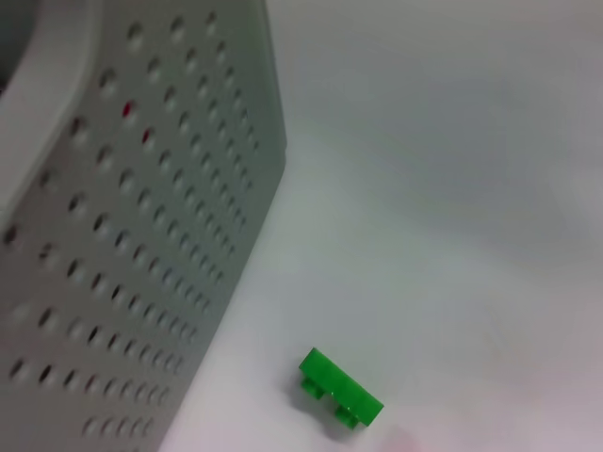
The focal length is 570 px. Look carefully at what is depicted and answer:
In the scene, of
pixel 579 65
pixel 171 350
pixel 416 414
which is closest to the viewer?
pixel 171 350

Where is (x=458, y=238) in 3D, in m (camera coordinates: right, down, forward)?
(0.065, 0.004, 0.231)

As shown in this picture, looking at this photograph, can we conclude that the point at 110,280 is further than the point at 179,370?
No

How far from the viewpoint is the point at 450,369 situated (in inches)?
8.49

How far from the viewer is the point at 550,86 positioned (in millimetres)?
249

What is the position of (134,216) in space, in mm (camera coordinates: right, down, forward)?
(-35, -3, 125)

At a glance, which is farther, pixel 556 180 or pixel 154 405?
pixel 556 180

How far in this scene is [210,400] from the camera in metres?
0.220

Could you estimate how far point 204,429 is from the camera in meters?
0.217

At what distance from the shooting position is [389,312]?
0.224 m

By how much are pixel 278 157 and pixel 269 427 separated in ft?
0.335

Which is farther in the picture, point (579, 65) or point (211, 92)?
point (579, 65)

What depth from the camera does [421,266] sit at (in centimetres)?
22.9

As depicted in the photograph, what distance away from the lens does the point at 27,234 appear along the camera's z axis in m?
0.092

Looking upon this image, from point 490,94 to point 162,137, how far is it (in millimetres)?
173

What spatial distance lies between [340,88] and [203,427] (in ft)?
0.506

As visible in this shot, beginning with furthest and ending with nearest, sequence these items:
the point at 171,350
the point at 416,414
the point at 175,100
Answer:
the point at 416,414 > the point at 171,350 > the point at 175,100

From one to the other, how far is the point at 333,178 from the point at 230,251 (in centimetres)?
6.8

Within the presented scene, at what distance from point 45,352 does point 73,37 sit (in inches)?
2.45

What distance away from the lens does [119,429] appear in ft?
0.531

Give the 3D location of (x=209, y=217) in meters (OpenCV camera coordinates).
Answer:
(-0.025, -0.004, 0.169)

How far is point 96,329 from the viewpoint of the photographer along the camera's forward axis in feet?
0.423

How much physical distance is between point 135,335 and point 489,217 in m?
0.149
